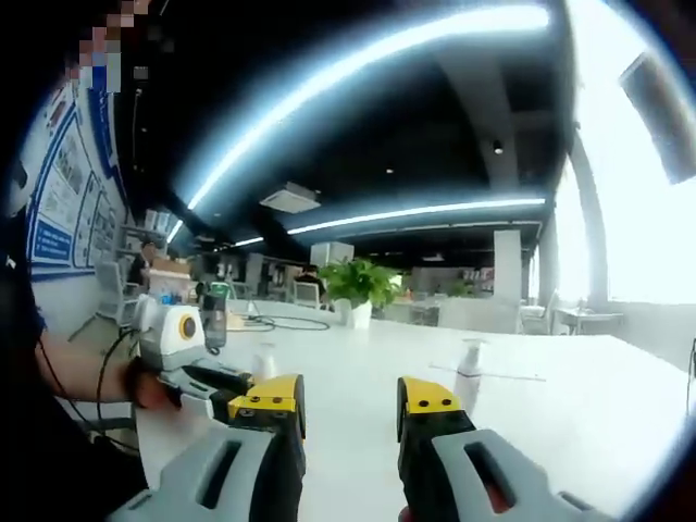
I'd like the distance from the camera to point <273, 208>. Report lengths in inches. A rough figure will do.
173in
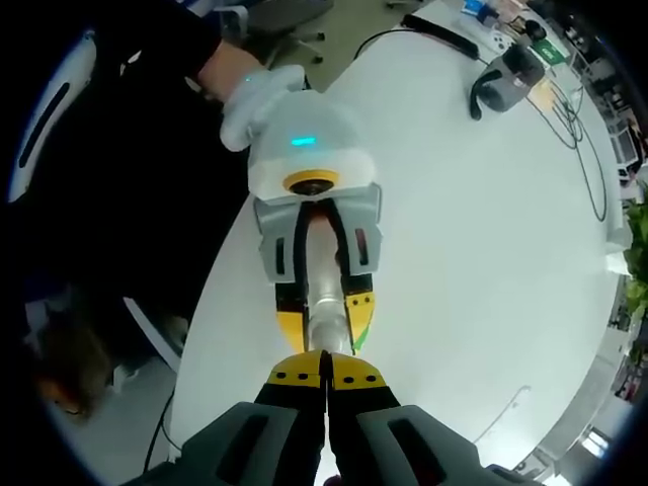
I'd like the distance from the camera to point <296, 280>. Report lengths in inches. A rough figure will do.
6in
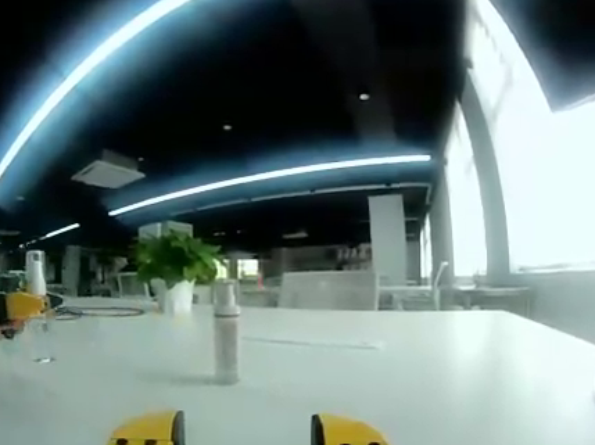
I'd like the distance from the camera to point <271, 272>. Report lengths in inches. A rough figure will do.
207in
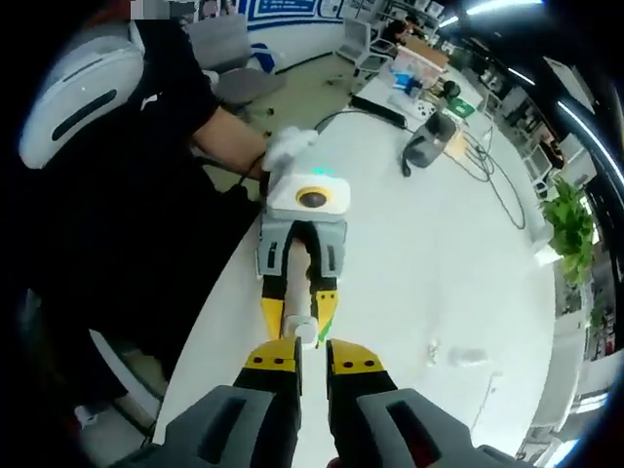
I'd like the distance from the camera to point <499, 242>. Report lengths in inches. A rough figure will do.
16in
